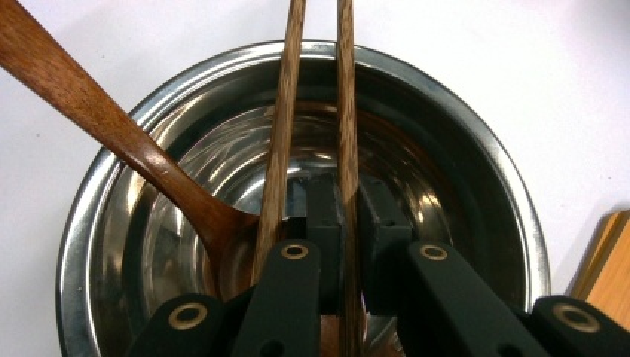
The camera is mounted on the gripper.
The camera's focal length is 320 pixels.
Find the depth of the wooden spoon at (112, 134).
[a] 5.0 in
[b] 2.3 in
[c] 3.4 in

[c]

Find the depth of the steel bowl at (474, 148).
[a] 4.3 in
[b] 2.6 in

[a]

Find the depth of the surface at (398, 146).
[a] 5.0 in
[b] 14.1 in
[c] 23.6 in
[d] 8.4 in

[a]

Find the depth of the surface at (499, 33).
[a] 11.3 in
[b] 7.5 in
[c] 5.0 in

[b]

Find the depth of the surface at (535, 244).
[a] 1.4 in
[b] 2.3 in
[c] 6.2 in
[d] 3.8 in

[d]

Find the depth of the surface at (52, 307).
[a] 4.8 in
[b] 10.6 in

[a]

